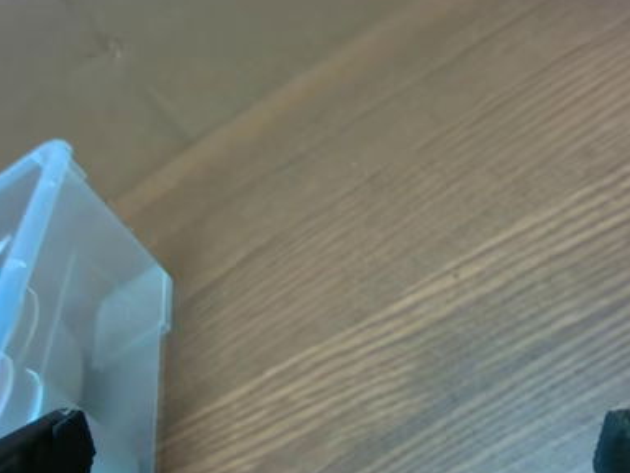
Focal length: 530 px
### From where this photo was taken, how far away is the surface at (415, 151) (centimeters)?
39.0 centimeters, roughly.

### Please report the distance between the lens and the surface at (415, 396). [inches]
Its depth is about 10.1 inches.

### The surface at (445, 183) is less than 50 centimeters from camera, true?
yes

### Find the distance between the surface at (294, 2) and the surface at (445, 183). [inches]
Roughly 12.8 inches.

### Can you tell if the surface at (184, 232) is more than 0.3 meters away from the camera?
yes

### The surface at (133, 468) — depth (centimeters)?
29.8 centimeters, roughly.

